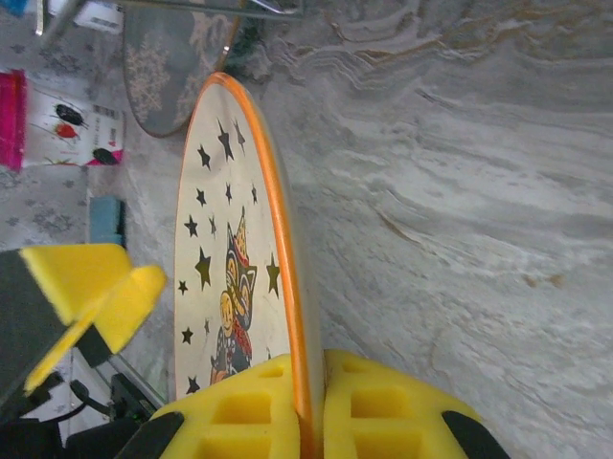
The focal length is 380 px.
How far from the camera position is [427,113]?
0.155 m

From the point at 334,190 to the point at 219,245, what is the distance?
0.223ft

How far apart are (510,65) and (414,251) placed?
7.8cm

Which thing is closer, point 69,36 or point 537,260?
point 537,260

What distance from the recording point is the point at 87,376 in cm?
51.0

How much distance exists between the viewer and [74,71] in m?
0.543

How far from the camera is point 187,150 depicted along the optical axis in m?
0.209

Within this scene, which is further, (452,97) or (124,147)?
(124,147)

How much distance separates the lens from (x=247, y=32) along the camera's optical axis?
24.9 cm

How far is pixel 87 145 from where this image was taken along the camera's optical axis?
0.391 m

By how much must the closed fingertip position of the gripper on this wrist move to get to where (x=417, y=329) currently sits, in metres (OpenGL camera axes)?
(0.045, -0.007, -0.065)

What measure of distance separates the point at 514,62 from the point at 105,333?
0.275 m

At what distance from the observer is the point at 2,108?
0.330 meters

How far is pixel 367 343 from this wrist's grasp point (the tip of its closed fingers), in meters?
0.089

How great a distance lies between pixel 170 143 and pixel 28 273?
0.210 metres

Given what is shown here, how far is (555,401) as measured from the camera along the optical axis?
0.122m

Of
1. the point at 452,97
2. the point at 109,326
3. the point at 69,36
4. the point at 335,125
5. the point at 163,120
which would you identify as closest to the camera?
the point at 452,97

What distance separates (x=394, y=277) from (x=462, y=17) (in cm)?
10.9

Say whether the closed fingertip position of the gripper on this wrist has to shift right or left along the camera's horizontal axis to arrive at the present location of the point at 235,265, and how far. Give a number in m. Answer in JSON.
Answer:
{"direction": "left", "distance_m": 0.035}

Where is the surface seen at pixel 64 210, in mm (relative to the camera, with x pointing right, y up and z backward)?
(-362, 29, -553)

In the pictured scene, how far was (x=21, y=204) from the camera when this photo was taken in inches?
20.34

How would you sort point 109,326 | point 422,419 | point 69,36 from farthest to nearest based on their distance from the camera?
point 69,36, point 109,326, point 422,419

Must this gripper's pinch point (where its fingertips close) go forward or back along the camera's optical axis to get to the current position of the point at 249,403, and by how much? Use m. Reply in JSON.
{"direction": "back", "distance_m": 0.022}

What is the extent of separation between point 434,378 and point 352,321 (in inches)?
1.79

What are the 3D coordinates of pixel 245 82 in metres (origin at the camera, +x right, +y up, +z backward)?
(-0.042, 0.099, -0.249)

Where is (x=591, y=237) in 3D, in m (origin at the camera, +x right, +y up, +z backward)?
(0.088, -0.002, -0.115)
